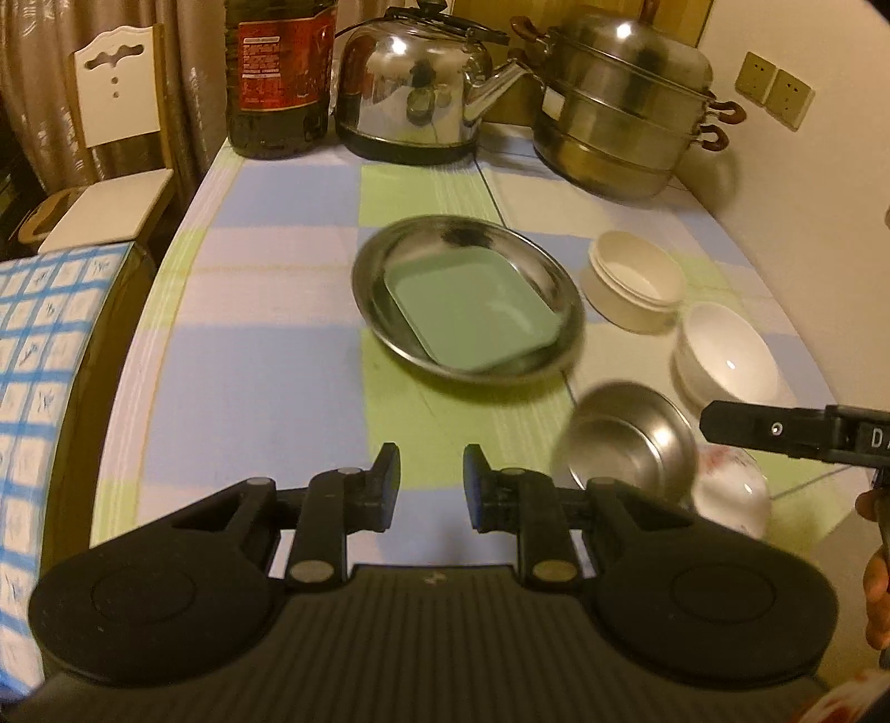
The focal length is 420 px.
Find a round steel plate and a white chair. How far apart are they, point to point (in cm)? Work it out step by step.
Round steel plate: pixel (370, 301), depth ~ 34.1 cm
White chair: pixel (117, 113), depth ~ 88.6 cm
Gap across the image ~ 124.3 cm
Depth gap = 88.6 - 34.1 = 54.5 cm
Total distance = sqrt(gap across the image**2 + depth gap**2) = sqrt(124.3**2 + 54.5**2) = 135.7 cm
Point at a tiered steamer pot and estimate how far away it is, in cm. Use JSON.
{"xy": [623, 123], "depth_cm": 47.7}
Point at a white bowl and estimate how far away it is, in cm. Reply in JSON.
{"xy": [729, 362], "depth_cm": 35.2}
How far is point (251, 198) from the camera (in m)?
0.455
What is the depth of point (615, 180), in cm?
54.7
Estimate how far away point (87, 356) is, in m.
0.604
